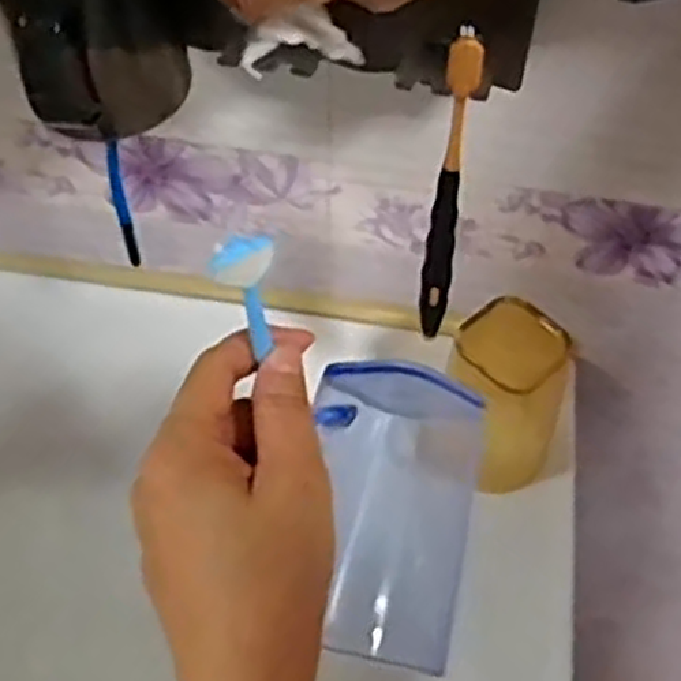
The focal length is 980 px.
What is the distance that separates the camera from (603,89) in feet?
1.64

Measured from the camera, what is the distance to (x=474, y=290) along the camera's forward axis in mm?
641

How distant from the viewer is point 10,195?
2.138 ft

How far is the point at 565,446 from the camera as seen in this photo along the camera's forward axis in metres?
0.62

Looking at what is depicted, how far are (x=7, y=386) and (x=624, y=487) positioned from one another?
18.60 inches

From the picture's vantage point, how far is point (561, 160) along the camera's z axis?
1.794ft

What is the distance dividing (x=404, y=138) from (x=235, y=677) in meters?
0.33

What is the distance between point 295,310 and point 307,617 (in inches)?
15.03

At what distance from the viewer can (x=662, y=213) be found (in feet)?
1.86

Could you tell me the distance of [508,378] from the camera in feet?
1.75

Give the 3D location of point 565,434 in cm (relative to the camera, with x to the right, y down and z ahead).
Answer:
(14.4, 5.7, 62.5)

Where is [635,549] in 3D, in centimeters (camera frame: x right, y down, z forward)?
(26.5, 18.1, 88.9)

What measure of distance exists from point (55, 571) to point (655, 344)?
1.313 feet

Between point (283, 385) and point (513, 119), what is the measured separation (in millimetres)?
252

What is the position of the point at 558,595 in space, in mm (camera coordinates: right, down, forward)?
(125, 140, 572)

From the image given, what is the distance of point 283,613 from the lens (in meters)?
0.31

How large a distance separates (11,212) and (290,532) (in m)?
0.42

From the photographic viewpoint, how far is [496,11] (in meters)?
0.41
